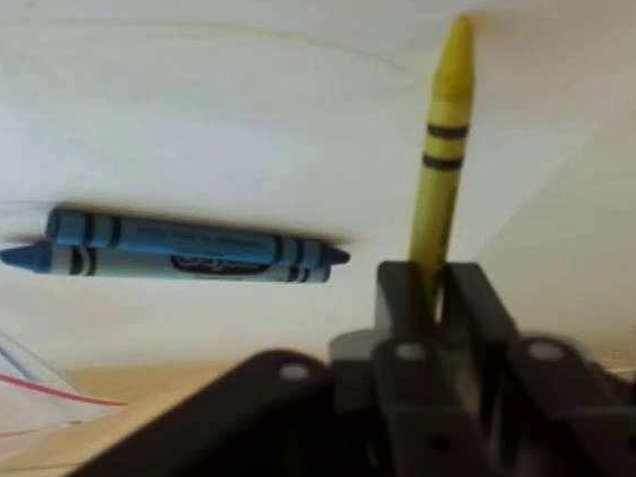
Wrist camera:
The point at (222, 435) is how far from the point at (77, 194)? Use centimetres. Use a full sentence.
distance from the point at (77, 194) to the point at (222, 435) is roughly 9.8 cm

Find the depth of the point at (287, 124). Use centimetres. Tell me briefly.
The point at (287, 124) sits 17.0 cm from the camera.

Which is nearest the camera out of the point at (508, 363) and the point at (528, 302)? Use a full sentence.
In the depth comparison of the point at (508, 363) and the point at (528, 302), the closer one is the point at (508, 363).

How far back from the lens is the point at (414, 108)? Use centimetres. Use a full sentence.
The range from the camera to the point at (414, 108) is 17.0 cm.

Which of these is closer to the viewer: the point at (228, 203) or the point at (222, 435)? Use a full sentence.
For the point at (228, 203) versus the point at (222, 435), closer to the camera is the point at (222, 435).

